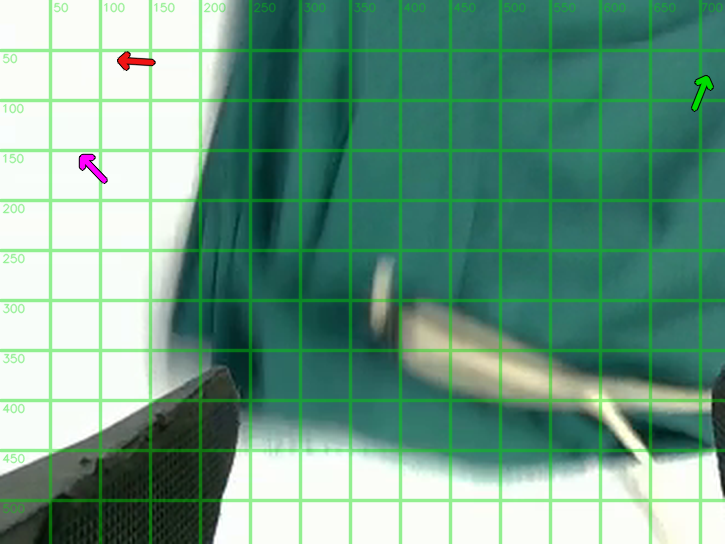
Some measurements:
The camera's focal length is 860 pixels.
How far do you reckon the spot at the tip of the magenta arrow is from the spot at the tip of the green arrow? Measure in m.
0.247

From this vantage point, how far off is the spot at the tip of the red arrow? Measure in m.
0.278

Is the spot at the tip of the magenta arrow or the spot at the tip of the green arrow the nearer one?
spot at the tip of the magenta arrow

